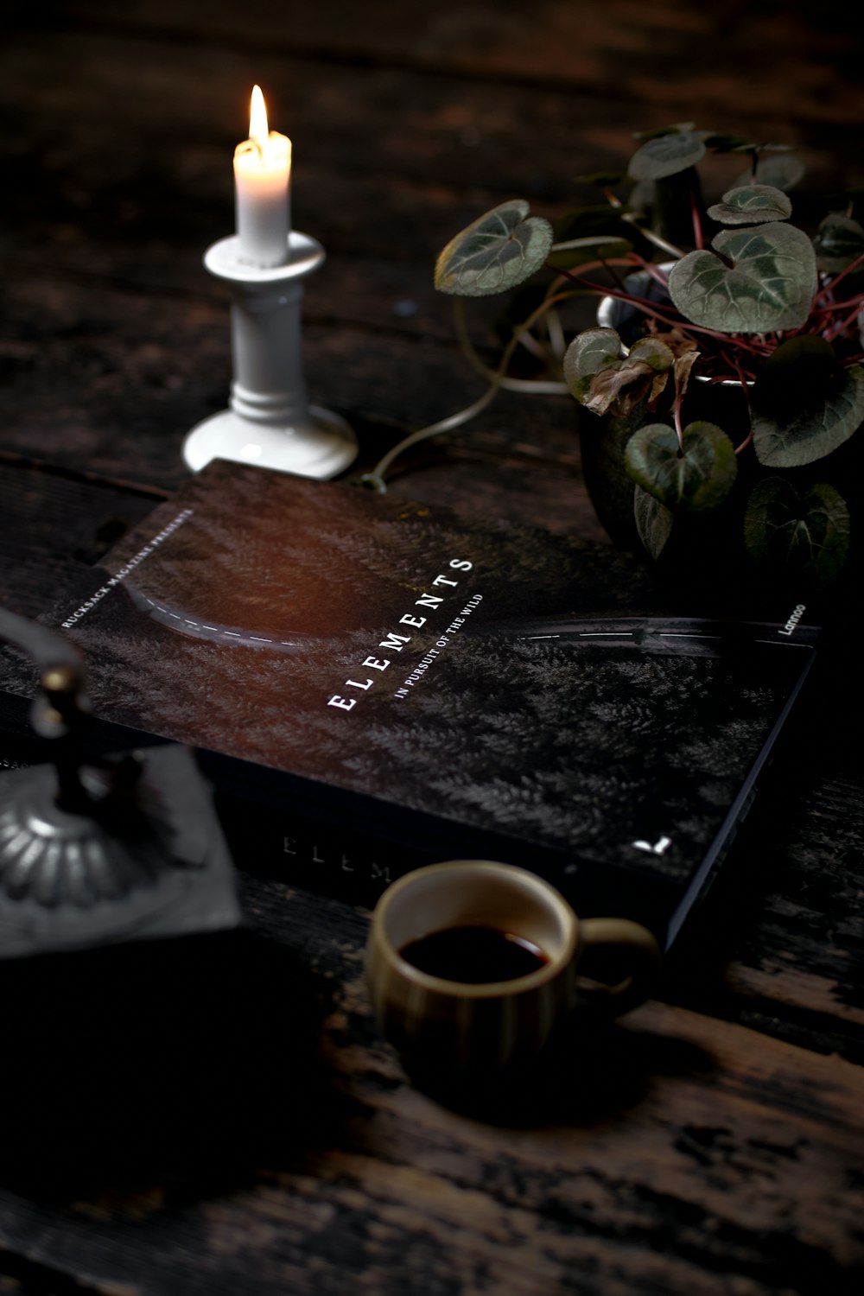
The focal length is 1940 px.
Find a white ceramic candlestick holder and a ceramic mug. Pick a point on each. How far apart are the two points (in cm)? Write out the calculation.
White ceramic candlestick holder: at (271, 372), depth ≈ 91.3 cm
Ceramic mug: at (513, 989), depth ≈ 57.8 cm
Gap in the image plane ≈ 25.2 cm
Depth gap = 91.3 - 57.8 = 33.5 cm
Distance = √(gap in the image plane² + depth gap²) = √(25.2² + 33.5²) = 41.9 cm
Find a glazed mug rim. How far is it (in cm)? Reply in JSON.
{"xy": [482, 987], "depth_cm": 58.0}
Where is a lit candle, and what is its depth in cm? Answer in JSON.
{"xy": [263, 189], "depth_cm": 86.4}
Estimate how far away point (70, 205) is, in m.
1.212
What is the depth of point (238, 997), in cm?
65.2
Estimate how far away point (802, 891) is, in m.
0.698
